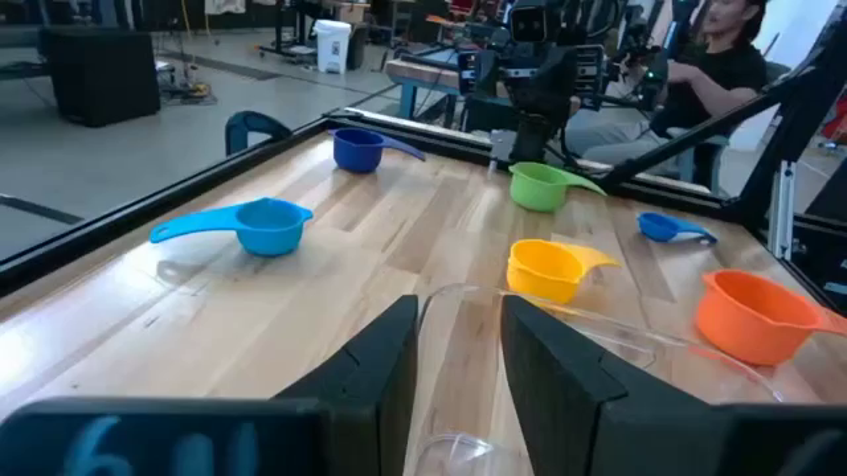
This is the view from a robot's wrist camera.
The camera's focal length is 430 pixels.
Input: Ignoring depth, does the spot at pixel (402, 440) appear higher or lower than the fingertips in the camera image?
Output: lower
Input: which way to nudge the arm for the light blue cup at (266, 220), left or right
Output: left
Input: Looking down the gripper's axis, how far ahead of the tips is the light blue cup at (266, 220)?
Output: 0.312 m
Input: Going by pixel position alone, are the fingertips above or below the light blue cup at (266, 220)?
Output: below
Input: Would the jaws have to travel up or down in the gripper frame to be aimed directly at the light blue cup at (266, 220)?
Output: down
